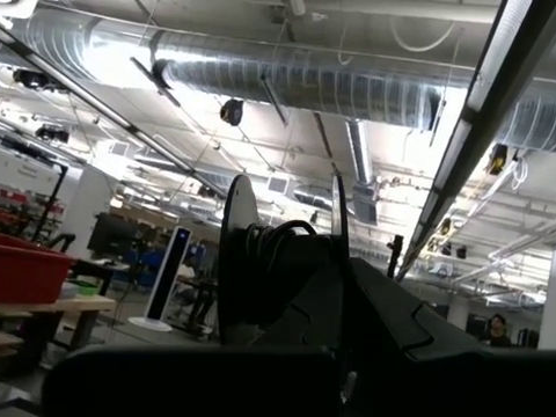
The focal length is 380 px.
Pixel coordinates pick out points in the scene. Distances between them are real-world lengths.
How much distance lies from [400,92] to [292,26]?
0.91 m

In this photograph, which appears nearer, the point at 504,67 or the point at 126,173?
the point at 504,67

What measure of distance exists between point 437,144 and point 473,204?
90.50 inches

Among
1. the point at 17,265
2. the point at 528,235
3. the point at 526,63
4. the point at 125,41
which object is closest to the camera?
the point at 526,63

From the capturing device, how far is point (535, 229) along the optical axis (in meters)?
4.73

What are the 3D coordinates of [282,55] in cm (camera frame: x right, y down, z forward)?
(3.5, -112.3, 275.5)

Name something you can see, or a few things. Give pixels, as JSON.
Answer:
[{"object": "spool", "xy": [279, 250]}]

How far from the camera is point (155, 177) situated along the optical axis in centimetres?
601.4

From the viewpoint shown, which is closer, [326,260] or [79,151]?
[326,260]

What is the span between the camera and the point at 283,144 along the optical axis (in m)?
5.01

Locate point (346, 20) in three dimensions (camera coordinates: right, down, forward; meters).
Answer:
(0.455, -1.237, 2.431)

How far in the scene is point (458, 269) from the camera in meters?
5.55

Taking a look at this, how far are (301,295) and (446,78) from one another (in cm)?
265.8

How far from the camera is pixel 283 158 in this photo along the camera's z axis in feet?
17.49

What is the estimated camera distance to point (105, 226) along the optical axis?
3.96m

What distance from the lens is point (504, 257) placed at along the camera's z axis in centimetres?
542.2

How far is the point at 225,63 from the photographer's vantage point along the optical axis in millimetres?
2920

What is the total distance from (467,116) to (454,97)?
0.63 metres
